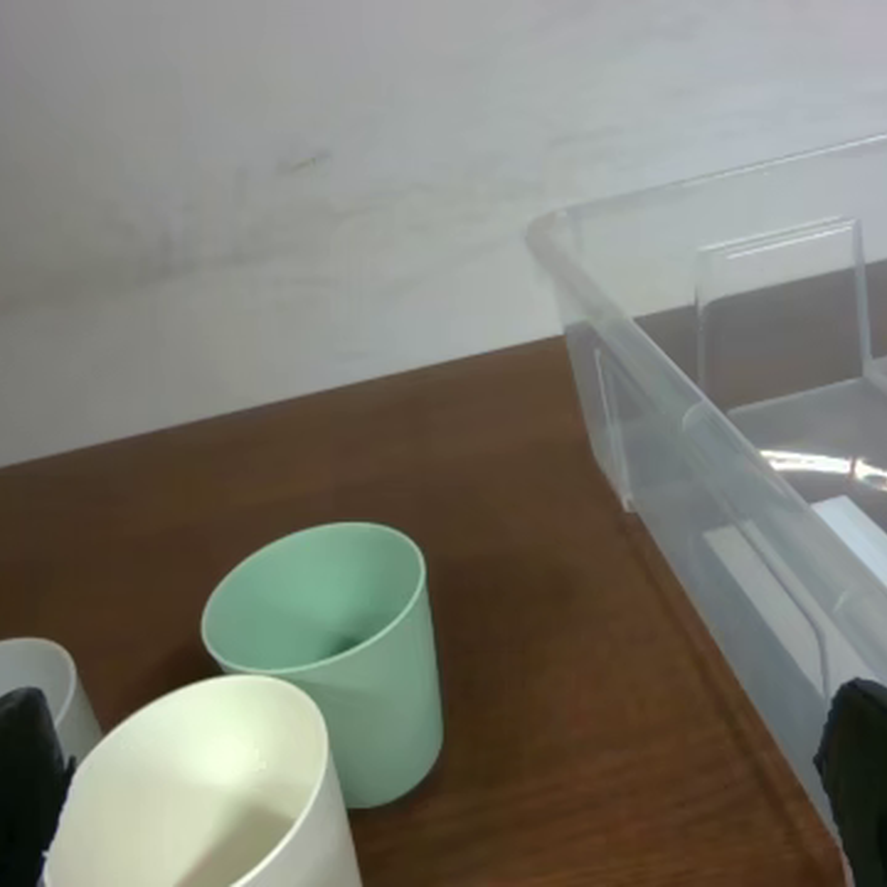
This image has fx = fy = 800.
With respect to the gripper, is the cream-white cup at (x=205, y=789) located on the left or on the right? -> left
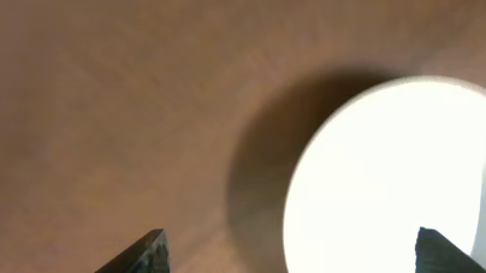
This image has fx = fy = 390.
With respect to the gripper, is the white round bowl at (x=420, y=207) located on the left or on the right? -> right
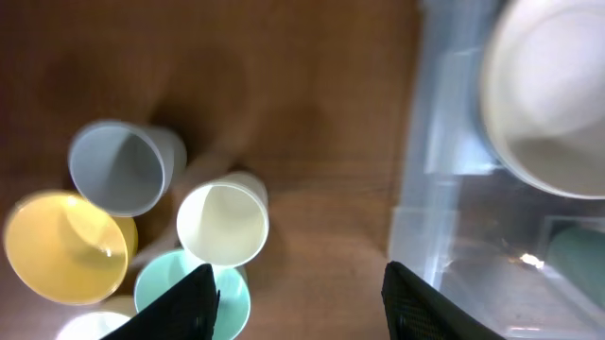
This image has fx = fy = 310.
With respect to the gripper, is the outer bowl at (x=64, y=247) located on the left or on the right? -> left
